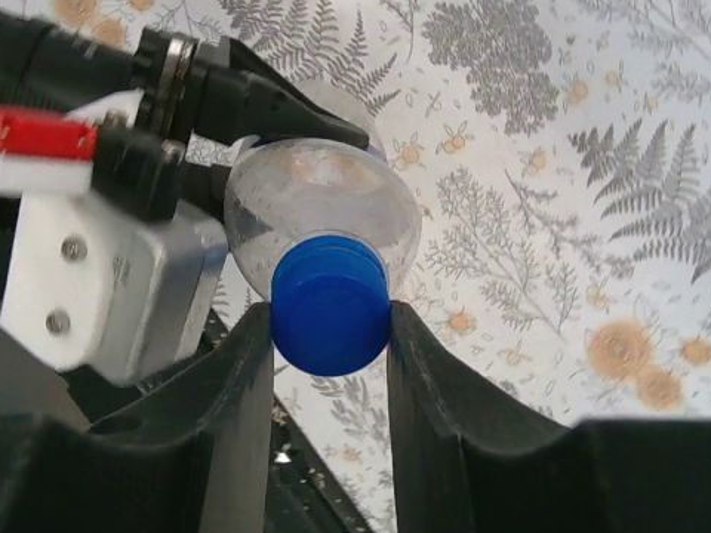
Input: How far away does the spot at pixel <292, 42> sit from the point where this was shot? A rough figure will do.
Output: 44 centimetres
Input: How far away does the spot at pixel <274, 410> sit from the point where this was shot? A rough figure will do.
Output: 8 centimetres
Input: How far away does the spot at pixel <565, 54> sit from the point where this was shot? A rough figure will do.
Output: 42 centimetres
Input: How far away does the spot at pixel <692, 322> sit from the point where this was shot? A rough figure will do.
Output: 43 centimetres
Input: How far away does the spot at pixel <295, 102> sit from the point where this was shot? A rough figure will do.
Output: 22 centimetres
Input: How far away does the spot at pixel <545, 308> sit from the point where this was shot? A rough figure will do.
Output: 44 centimetres
